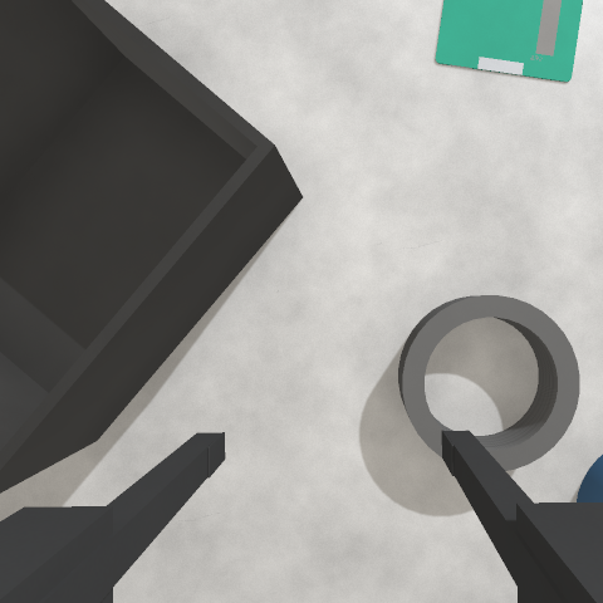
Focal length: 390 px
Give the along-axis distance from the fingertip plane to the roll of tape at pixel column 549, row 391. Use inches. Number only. 2.8
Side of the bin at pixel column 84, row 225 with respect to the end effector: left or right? left
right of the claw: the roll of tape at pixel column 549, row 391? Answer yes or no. Yes.
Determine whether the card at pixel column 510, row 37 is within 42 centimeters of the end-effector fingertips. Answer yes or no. Yes.
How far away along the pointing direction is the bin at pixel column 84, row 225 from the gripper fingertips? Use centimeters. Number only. 8.4
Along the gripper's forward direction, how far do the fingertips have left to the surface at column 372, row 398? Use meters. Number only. 0.088
